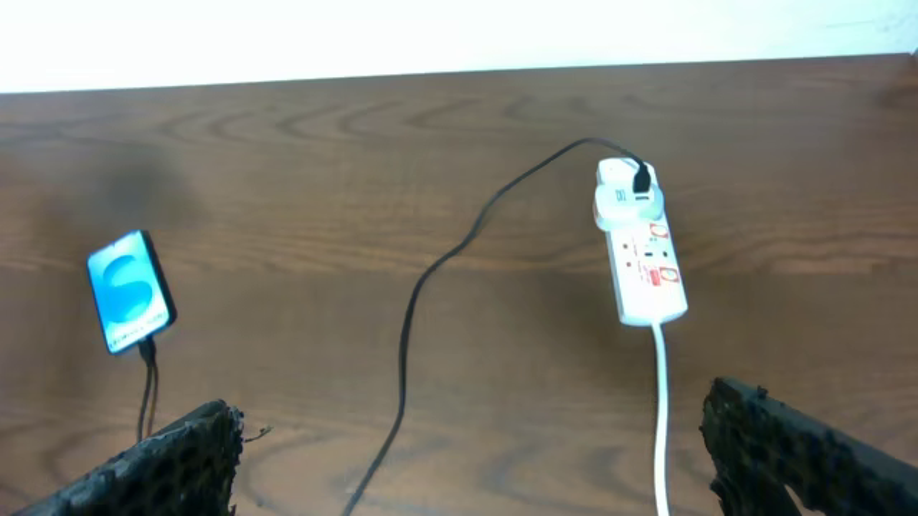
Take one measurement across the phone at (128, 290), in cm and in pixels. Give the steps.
True size ≈ 8.4 cm
Edge pixels: (95, 302), (164, 279)
Size in the image = √((164 − 95)² + (302 − 279)²) = 73 px
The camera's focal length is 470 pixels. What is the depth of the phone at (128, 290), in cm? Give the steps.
Distance = focal length × true size / size in the image = 470 × 8.4 / 73 = 54.1 cm
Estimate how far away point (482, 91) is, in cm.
67.8
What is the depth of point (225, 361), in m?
0.499
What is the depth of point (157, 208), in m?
0.625
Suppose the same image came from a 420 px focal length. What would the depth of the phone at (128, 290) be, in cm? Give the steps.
Distance = focal length × true size / size in the image = 420 × 8.4 / 73 = 48.3 cm
